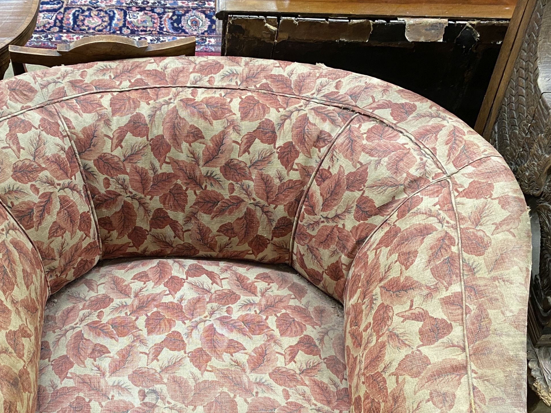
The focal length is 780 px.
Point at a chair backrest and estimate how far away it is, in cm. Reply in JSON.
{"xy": [215, 160], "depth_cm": 124.8}
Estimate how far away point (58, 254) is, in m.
1.245
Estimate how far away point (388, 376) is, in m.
1.044
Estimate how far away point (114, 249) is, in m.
1.344
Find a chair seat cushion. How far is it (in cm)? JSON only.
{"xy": [190, 392], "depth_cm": 117.0}
